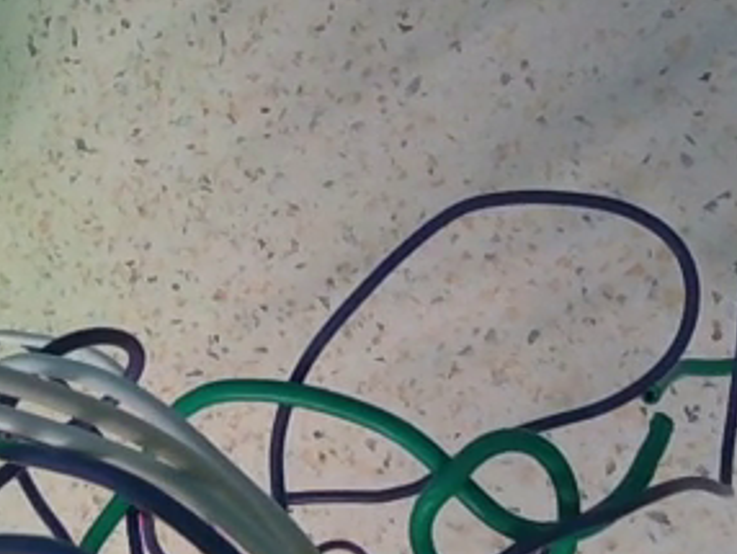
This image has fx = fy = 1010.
**Question:** What's the z-distance of the spot at <320, 106> from the camera?
**Answer:** 22.8 cm

**Question:** What's the z-distance of the spot at <730, 42> from the camera?
**Answer:** 18.6 cm

**Question:** What's the z-distance of the spot at <403, 459> from the camera?
**Answer:** 23.0 cm

**Question:** What's the z-distance of the spot at <526, 292> from the camera?
**Answer:** 21.1 cm

**Question:** What's the z-distance of the spot at <81, 83> from the camera?
**Answer:** 26.2 cm

**Question:** What's the z-distance of the spot at <452, 132> from the camera?
**Answer:** 21.4 cm

